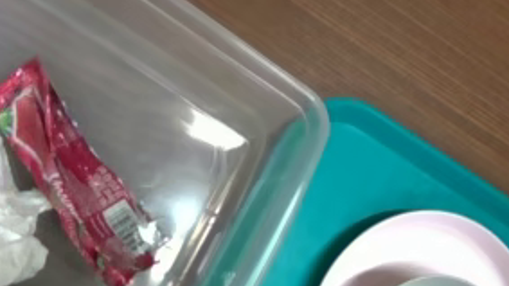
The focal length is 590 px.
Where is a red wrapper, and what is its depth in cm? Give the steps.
Pixel: (108, 225)
Endpoints: (5, 83), (141, 269)
Span in pixels = sqrt((141 - 5)^2 + (269 - 83)^2) = 230 px
Real span ≈ 12.8 cm
Depth = focal length * real span / span in pixels = 590 * 12.8 / 230 = 32.8 cm
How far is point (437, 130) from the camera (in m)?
0.440
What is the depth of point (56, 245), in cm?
33.9
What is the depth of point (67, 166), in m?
0.324
